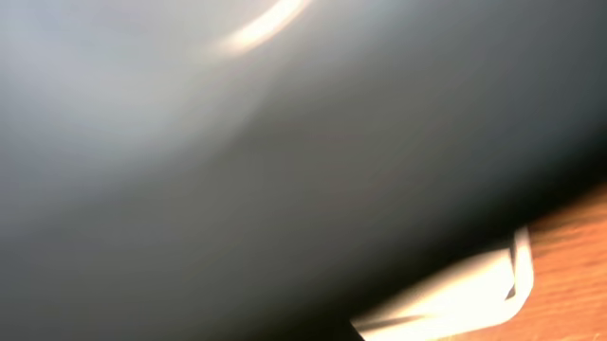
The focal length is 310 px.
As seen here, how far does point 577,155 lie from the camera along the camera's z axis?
0.343 ft

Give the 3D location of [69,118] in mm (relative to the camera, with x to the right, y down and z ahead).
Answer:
(-88, -20, 114)

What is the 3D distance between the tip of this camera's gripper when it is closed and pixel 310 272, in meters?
0.02

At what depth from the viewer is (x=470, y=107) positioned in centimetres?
10.6

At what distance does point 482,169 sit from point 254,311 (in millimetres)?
98

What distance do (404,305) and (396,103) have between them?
6.7 cm

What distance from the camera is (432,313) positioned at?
0.315 feet

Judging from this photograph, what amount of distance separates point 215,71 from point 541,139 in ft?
0.39

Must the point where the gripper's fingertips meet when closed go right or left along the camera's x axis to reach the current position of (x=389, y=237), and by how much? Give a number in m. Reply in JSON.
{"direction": "right", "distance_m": 0.031}

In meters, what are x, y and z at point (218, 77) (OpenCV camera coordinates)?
(-0.032, -0.035, 0.114)

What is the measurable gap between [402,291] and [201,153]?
0.277 ft

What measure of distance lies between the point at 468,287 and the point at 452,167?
3.9 cm

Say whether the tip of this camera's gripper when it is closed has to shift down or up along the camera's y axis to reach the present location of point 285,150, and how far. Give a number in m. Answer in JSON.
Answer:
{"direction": "up", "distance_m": 0.042}

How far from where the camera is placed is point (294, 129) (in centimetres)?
11.4

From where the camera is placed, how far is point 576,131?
10.4cm

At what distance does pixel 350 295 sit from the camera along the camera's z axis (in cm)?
10.7

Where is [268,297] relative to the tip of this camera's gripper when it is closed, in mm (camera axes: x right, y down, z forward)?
(-13, 15, 22)

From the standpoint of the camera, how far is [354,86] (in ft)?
0.36

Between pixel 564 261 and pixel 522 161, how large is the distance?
0.04 m

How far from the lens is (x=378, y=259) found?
0.360 feet

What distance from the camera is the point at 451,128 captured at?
106mm

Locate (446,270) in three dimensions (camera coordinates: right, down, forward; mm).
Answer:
(43, 30, 94)
